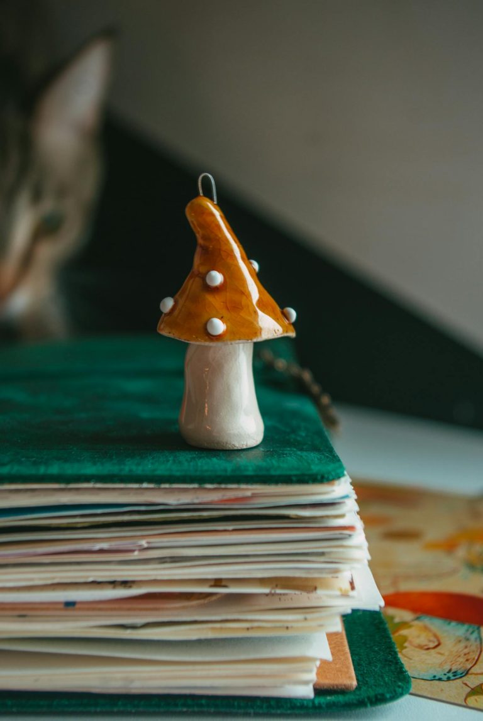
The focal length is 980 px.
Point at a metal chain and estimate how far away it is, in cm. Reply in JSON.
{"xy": [305, 385], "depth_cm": 26.7}
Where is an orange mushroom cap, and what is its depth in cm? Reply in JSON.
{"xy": [226, 296], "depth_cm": 18.8}
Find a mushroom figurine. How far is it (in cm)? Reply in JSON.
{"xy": [221, 333], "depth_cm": 18.4}
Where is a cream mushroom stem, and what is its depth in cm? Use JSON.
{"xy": [221, 397], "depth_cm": 19.0}
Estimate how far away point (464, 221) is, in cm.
34.3
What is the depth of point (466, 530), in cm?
26.1
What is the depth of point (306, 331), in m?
0.392
